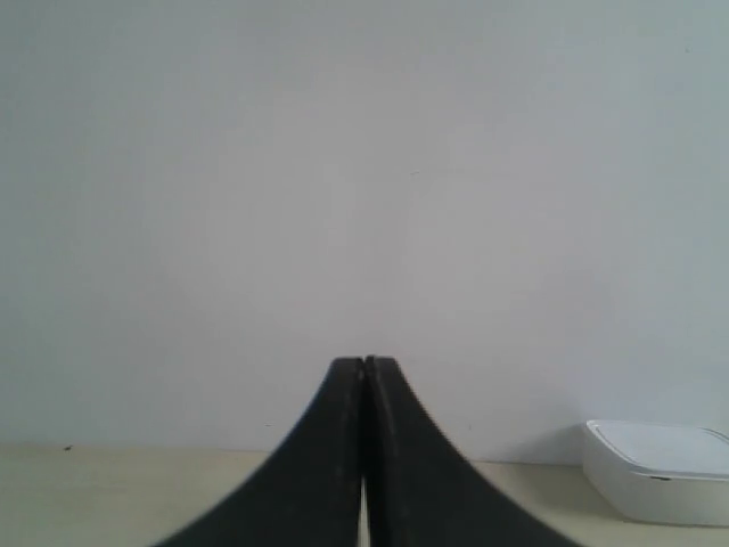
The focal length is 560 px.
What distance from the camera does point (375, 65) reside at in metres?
0.615

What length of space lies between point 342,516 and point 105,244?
0.639 m

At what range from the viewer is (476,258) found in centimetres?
65.4

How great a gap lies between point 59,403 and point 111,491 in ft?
0.453

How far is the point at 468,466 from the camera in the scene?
7.8 cm

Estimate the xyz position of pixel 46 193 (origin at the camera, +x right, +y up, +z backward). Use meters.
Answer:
(-0.348, 0.061, -0.623)

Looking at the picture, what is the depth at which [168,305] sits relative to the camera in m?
0.645

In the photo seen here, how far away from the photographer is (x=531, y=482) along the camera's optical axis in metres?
0.668

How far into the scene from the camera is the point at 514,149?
2.091 ft

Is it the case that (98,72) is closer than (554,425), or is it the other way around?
(98,72)

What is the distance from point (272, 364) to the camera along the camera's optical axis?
661mm

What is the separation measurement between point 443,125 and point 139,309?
0.403m

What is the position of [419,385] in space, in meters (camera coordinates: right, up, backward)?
(0.069, -0.165, -0.675)

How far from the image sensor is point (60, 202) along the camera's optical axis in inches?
24.61

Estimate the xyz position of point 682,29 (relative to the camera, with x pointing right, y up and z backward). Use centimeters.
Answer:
(35.5, 24.3, -62.8)

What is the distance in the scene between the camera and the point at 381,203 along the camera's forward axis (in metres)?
0.638

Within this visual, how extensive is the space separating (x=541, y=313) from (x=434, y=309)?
12.9 cm

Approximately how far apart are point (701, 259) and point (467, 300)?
28.3 centimetres

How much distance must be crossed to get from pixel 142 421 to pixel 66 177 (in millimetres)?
292

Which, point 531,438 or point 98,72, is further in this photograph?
point 531,438
